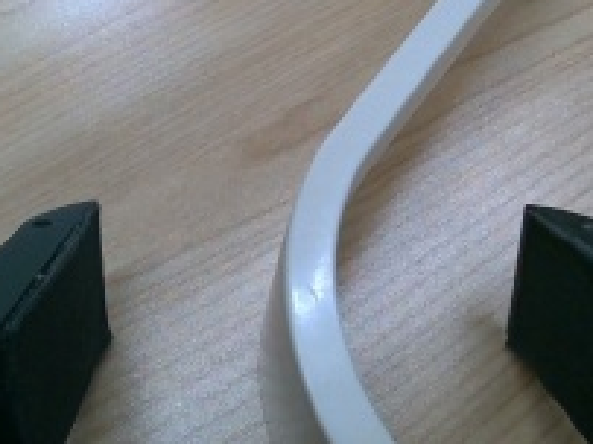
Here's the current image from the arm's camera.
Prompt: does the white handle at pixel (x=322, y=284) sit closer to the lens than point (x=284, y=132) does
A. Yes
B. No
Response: A

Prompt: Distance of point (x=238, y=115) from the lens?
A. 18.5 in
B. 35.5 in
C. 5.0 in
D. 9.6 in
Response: C

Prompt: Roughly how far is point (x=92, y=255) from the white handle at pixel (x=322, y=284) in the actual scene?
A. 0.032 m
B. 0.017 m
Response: A

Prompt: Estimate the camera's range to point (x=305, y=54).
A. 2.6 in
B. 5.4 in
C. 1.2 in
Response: B

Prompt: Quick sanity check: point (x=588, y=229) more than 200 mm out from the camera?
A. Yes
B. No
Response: B

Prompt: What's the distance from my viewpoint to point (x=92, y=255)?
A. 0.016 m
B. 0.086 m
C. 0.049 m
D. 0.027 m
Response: B

